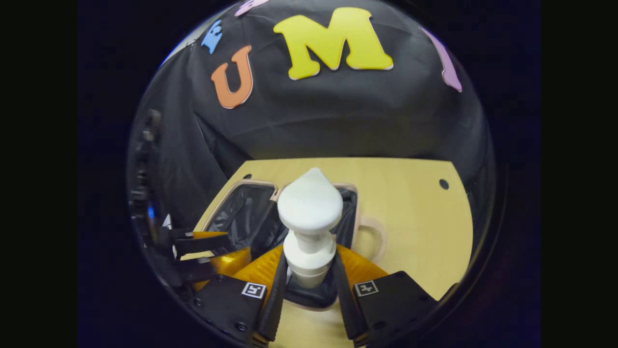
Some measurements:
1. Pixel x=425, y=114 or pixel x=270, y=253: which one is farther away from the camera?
Pixel x=425, y=114
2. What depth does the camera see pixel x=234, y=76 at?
19.8 inches
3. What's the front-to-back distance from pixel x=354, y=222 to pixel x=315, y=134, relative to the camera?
10.7 inches
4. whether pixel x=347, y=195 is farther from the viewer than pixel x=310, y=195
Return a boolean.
True
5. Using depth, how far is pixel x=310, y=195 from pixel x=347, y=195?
13.9 inches
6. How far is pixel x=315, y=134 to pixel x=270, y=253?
23.0 inches
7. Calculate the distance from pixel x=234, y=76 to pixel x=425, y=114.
32.9 inches
